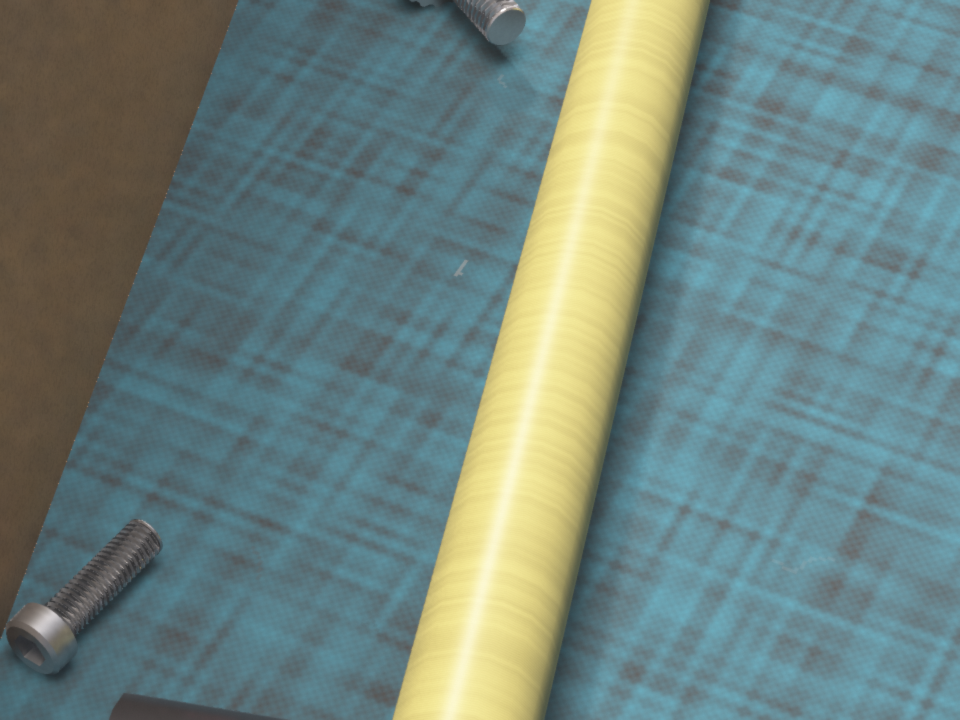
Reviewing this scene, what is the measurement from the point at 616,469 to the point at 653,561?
0.076 feet

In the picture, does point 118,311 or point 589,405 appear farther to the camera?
point 118,311

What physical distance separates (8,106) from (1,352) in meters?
0.043

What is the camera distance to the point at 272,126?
0.597 metres

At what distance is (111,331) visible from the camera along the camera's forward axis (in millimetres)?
552

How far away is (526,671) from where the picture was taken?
469 millimetres

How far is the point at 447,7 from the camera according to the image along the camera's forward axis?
62.5cm

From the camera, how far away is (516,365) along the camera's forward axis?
0.515 meters

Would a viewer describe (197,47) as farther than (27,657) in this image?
Yes

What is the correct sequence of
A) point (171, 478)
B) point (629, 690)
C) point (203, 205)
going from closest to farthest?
point (629, 690) < point (171, 478) < point (203, 205)

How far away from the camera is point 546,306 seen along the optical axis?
524 mm

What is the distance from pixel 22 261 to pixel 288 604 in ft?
0.258

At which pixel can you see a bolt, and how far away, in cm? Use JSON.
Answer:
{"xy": [80, 600], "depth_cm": 49.6}

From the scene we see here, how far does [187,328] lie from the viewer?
555 mm

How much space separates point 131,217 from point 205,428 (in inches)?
1.90

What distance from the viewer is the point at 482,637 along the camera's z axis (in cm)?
47.0

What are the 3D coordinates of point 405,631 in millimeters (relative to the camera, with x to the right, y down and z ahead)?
(-13, 48, 503)

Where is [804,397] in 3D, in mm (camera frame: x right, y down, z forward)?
(62, 7, 543)
